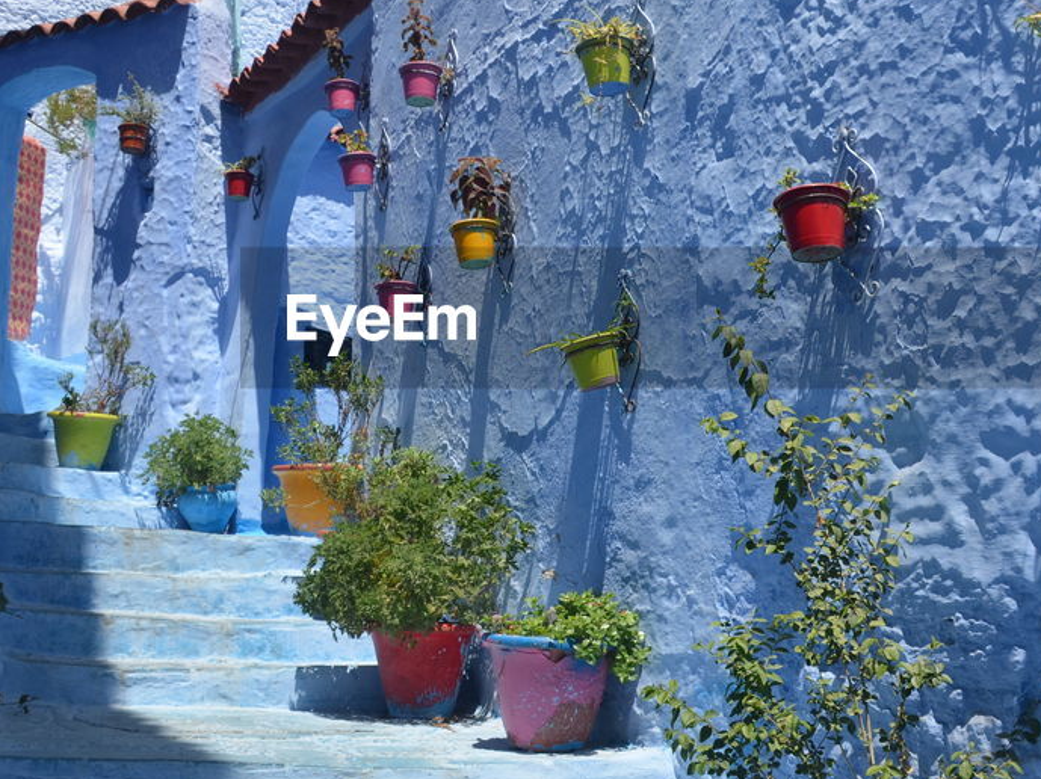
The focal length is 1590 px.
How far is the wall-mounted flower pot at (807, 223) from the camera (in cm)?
512.5
